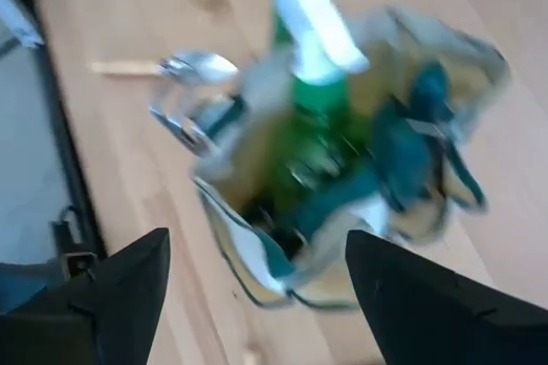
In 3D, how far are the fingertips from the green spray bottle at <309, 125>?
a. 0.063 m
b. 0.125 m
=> b
